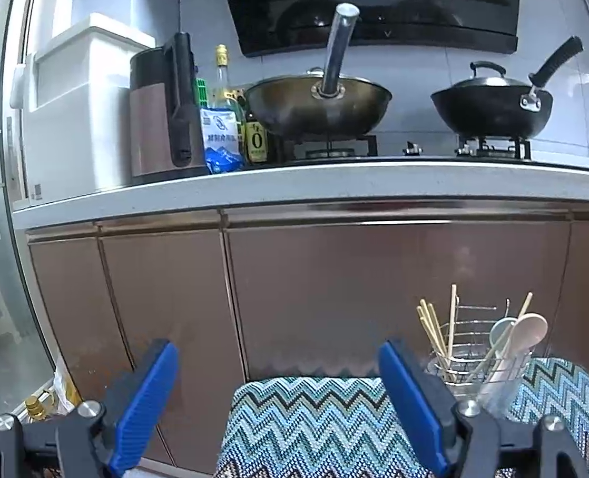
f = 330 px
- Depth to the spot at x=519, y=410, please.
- The spot at x=519, y=410 sits about 338 mm away.
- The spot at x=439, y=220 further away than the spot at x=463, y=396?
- yes
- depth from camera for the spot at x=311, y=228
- I'd say 456 mm.
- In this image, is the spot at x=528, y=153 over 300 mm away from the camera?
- yes
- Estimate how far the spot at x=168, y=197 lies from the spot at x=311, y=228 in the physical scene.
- That's roughly 224 mm.
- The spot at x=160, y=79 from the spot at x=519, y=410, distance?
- Around 786 mm.
